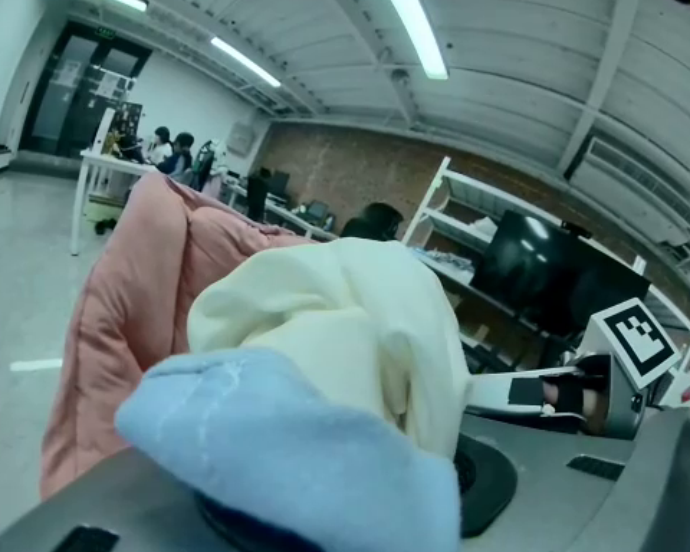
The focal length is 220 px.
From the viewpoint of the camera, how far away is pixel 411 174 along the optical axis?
8.993 ft

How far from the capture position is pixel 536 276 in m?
1.298

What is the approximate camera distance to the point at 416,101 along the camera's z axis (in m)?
2.466

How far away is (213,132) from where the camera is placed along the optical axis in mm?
3546

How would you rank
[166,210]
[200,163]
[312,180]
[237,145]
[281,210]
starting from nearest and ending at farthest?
[166,210] < [200,163] < [281,210] < [312,180] < [237,145]

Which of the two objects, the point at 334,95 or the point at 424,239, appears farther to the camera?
the point at 334,95

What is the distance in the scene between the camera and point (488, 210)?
209.3 centimetres

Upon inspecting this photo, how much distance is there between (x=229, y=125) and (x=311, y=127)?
1656 millimetres

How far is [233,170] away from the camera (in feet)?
13.976

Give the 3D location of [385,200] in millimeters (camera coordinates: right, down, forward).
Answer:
(553, -1037, 2898)

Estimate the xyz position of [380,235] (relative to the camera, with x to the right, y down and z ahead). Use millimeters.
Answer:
(206, -244, 1271)

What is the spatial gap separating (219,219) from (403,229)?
2542mm

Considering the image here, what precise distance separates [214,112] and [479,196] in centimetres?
466.2

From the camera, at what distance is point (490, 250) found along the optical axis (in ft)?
5.092

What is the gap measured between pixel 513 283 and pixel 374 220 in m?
1.172

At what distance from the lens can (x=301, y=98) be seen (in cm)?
329.8

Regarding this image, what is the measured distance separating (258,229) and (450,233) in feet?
7.192

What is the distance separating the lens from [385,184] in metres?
2.922

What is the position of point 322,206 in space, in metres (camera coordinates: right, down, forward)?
(-0.315, -0.995, 3.046)

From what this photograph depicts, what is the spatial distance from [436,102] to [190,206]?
3.152 meters

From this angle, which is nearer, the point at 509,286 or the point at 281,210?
the point at 509,286

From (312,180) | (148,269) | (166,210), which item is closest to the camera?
(148,269)

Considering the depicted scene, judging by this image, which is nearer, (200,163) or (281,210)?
(200,163)
